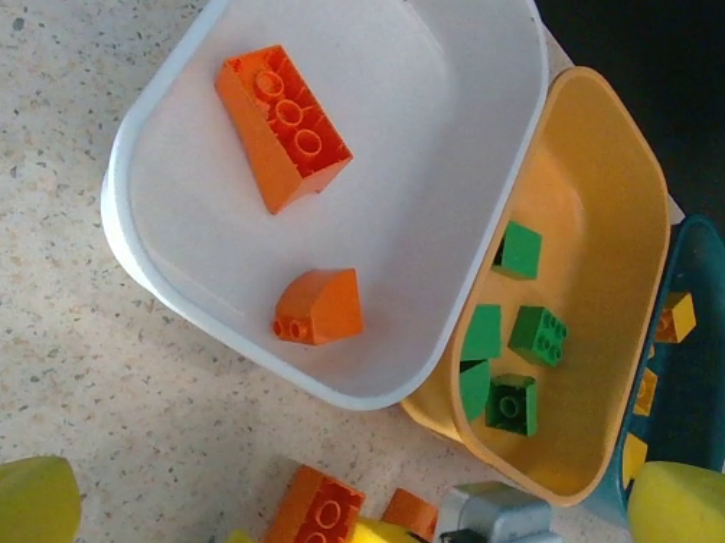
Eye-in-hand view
[request] If the image were cropped to keep only x >= width / 2, would the held-height green brick at pixel (538, 334) be cut out?
[reply] no
[request] From which side should air be blown at the held-height green brick at pixel (538, 334) to move it toward the photo's middle, right or left?
[reply] right
[request] Turning the image 90 degrees clockwise, in which half would the orange-yellow tray at pixel (590, 186) land, bottom or top?
[reply] bottom
